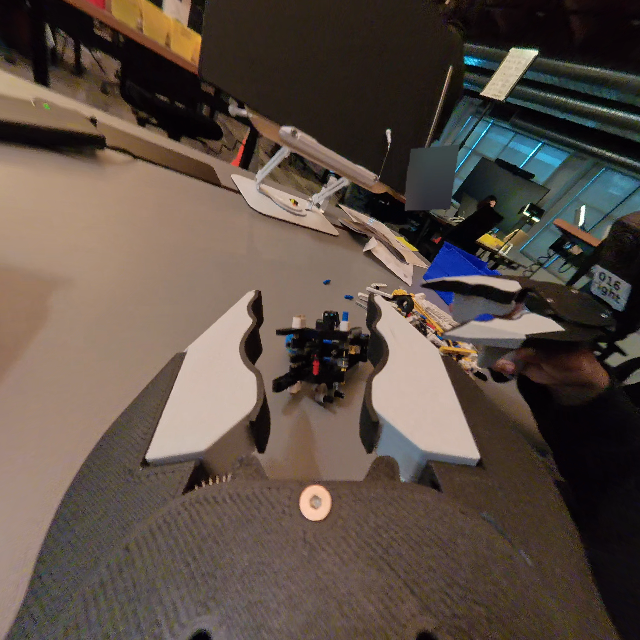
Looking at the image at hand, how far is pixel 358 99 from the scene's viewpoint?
0.46 metres

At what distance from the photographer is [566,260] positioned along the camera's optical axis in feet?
5.65

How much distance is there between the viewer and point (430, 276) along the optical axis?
0.70 metres

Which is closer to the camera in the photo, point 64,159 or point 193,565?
point 193,565

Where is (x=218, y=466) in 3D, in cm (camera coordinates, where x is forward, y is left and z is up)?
(6.3, 2.4, -3.5)

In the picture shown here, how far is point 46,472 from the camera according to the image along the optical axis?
0.13 metres

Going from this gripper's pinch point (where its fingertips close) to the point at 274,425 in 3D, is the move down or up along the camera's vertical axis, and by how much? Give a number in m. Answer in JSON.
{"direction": "down", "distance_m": 0.094}

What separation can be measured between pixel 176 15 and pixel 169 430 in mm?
2152

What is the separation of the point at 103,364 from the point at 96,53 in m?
5.37

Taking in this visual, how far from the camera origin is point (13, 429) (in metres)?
0.13

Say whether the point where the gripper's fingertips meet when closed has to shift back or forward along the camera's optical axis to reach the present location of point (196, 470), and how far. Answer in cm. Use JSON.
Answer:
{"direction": "back", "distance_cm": 9.4}

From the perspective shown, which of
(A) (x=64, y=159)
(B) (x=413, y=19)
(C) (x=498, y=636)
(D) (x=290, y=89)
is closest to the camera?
(C) (x=498, y=636)

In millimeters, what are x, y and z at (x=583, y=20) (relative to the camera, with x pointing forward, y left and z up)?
(3261, -3200, 3637)

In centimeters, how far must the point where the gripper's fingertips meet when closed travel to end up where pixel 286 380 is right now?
8.4

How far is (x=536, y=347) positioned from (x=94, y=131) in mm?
556

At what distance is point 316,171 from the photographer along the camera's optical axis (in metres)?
4.92

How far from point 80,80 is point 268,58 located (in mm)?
3763

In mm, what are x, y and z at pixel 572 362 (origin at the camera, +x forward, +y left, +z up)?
(269, -253, -43)

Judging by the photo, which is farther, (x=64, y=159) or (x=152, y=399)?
(x=64, y=159)

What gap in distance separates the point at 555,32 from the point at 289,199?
5.75 m

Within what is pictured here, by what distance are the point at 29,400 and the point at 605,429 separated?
46.8 cm

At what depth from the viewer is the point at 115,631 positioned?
0.04 m

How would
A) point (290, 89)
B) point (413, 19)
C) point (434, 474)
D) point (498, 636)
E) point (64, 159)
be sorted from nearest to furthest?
1. point (498, 636)
2. point (434, 474)
3. point (64, 159)
4. point (290, 89)
5. point (413, 19)

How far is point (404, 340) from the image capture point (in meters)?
0.10

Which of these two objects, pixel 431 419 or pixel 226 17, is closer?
pixel 431 419

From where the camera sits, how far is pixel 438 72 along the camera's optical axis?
532 millimetres

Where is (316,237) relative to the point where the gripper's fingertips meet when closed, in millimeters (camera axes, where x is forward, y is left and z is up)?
(395, 8, 154)
